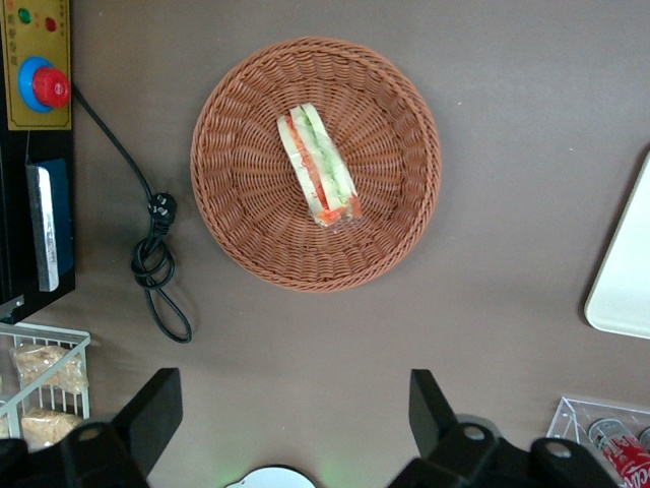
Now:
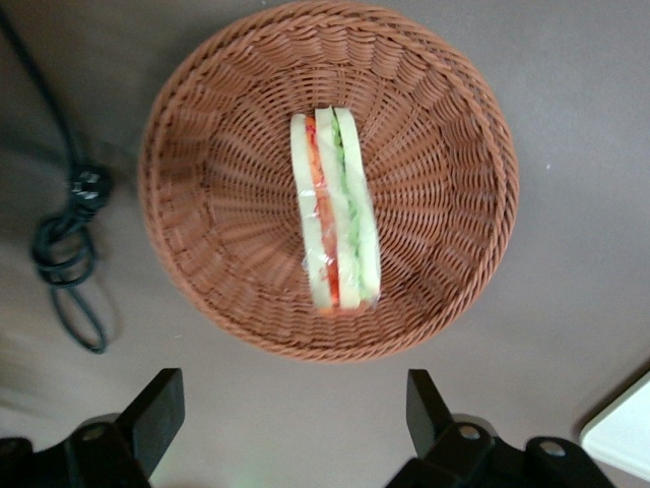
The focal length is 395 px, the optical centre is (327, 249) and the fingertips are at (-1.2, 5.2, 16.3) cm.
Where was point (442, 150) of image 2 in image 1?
[381, 113]
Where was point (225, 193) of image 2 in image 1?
[250, 187]
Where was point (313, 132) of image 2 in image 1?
[291, 122]
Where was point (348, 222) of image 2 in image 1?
[323, 162]
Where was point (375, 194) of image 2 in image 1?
[345, 155]
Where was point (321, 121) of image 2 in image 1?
[294, 114]
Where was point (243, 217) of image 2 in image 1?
[265, 200]
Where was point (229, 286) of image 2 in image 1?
[268, 252]
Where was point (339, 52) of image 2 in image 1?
[294, 71]
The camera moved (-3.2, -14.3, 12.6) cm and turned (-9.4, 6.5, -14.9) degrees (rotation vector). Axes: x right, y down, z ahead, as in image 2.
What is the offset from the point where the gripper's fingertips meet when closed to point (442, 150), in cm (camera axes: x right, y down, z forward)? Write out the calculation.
Match in image 1: (381, 113)
Lens distortion: small
Corrected for the turn = (381, 113) rotated by (9.4, -6.5, 14.9) degrees = (382, 53)
Disparity in y = 53 - 150 = -97 px
Pixels from centre = 53 - 249 = -196 px
Depth = (focal length * move down - pixels from centre * move ahead) / disparity = (395 * (-14.3) - (-196) * 12.6) / (-97) = (-5648.5 - (-2469.6)) / (-97) = -3178.9 / (-97) = 32.8 cm
Right of the camera = (x - centre x) * depth / focal length = (442 - 327) * 32.8 / 395 = 9.5 cm
Down from the camera = (y - centre y) * depth / focal length = (150 - 249) * 32.8 / 395 = -8.2 cm
From the fingertips = (right, down, depth) - fingertips = (9.5, -8.2, 32.8) - (-1.2, 5.2, 16.3) = (10.7, -13.4, 16.5) cm
Would the fingertips close on that exact spot? no
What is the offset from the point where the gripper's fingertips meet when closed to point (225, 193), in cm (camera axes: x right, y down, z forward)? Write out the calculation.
Match in image 1: (250, 187)
Lens distortion: small
Corrected for the turn = (250, 187) rotated by (9.4, -6.5, 14.9) degrees = (227, 91)
Disparity in y = 91 - 193 = -102 px
Pixels from centre = 91 - 249 = -158 px
Depth = (focal length * move down - pixels from centre * move ahead) / disparity = (395 * (-14.3) - (-158) * 12.6) / (-102) = (-5648.5 - (-1990.8)) / (-102) = -3657.7 / (-102) = 35.9 cm
Right of the camera = (x - centre x) * depth / focal length = (225 - 327) * 35.9 / 395 = -9.3 cm
Down from the camera = (y - centre y) * depth / focal length = (193 - 249) * 35.9 / 395 = -5.1 cm
From the fingertips = (right, down, depth) - fingertips = (-9.3, -5.1, 35.9) - (-1.2, 5.2, 16.3) = (-8.1, -10.3, 19.6) cm
Would the fingertips close on that exact spot? no
